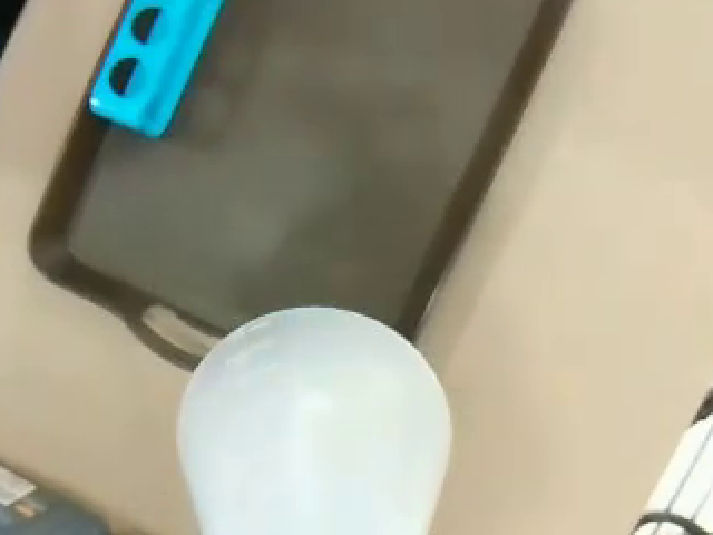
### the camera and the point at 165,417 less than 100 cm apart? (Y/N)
Y

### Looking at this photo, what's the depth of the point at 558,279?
57.8 cm

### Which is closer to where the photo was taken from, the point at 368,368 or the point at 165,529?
The point at 368,368

